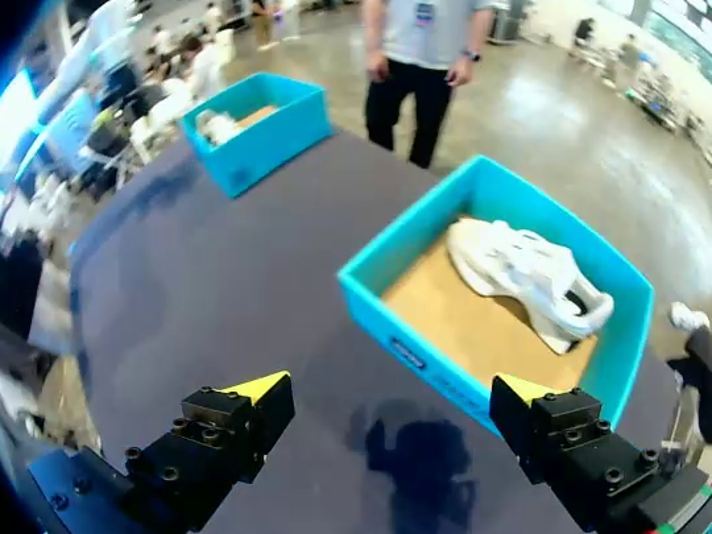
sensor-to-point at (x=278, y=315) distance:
43.7 cm
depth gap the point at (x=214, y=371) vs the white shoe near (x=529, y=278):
8.0 cm
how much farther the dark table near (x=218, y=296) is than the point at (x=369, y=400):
11.0 cm
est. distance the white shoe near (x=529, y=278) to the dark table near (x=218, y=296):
51.0 cm
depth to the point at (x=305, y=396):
36.9 cm
